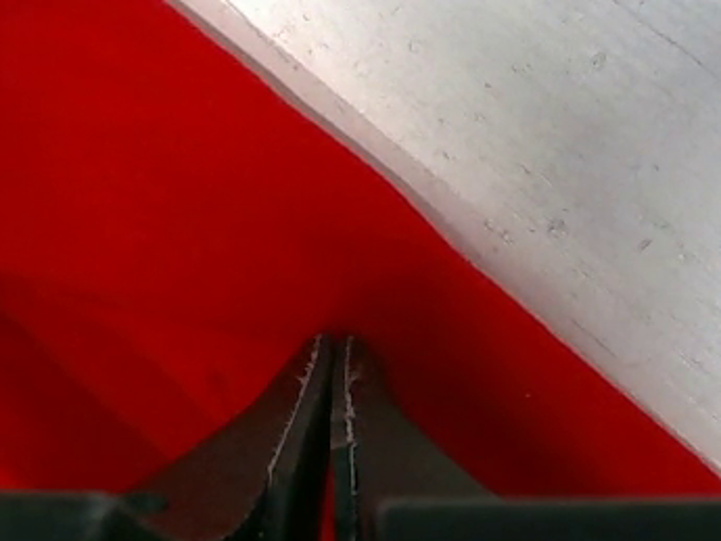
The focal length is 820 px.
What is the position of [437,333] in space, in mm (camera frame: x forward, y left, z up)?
(140, -13, -11)

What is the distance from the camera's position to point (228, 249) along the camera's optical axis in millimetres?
152

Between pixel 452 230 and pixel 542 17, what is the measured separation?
0.123 ft

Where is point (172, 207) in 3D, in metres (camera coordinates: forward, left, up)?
(0.155, 0.036, 0.012)

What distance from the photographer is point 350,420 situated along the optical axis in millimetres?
101

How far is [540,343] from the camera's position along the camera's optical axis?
0.13 m

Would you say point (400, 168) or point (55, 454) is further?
point (55, 454)

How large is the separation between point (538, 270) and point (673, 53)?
0.04 meters

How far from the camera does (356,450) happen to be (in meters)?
0.09

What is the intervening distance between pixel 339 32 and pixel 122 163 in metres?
0.05

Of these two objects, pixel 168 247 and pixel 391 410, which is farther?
pixel 168 247

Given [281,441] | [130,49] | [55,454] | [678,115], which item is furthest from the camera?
[55,454]

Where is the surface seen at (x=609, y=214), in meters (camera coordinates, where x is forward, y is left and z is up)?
(0.130, -0.040, 0.009)

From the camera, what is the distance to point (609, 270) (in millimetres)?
131

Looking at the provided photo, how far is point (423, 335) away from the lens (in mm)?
141

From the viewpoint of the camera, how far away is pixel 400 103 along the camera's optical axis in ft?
0.46

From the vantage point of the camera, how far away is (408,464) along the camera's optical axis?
0.286 ft

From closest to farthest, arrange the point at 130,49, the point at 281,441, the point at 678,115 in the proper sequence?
the point at 281,441 < the point at 678,115 < the point at 130,49

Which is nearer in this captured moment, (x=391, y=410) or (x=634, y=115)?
(x=391, y=410)

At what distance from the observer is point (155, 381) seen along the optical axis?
6.60 inches

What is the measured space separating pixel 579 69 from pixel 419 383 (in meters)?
0.06

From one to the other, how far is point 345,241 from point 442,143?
2.4 cm
